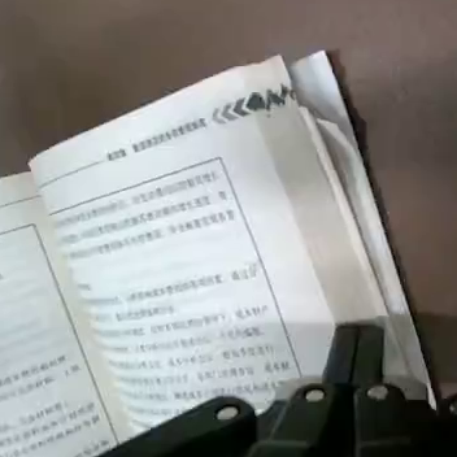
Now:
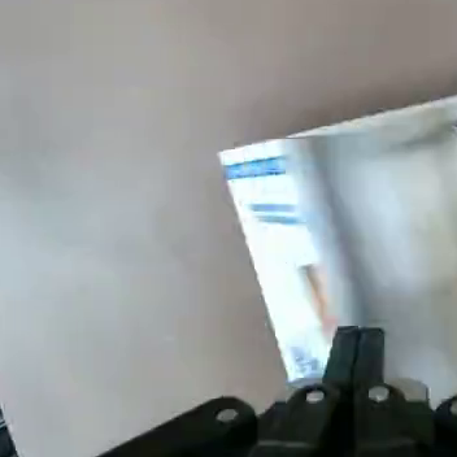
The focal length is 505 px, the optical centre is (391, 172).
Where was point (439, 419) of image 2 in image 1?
on the gripper
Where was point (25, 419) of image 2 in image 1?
out of view
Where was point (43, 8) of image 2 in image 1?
out of view
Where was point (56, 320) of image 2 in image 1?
out of view
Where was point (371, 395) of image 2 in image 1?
on the gripper
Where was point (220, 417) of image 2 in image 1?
on the gripper
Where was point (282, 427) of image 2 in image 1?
on the gripper
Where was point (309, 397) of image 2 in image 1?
on the gripper
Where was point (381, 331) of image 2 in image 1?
on the gripper
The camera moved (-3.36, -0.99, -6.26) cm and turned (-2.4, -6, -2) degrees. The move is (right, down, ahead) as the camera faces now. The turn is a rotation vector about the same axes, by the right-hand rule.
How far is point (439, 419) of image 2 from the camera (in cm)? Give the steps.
Match in image 1: it moves with the camera, so can't triangulate
Depth ≈ 10.4 cm
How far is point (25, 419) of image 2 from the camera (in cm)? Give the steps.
Match in image 1: out of view, so can't triangulate
Depth ≈ 99.2 cm
